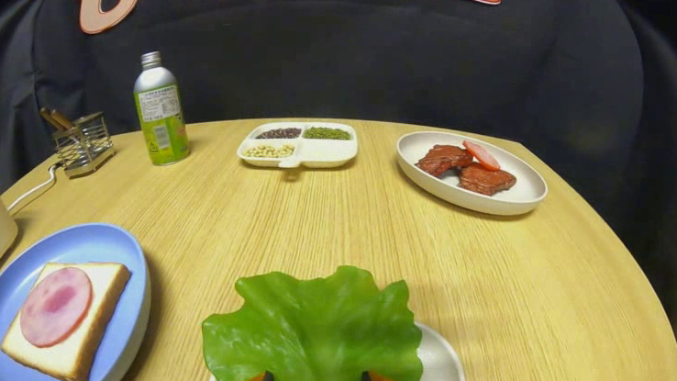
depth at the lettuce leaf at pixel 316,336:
5.4 inches
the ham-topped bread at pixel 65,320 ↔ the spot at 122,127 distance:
32.5 inches
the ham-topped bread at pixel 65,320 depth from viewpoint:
4.7 inches
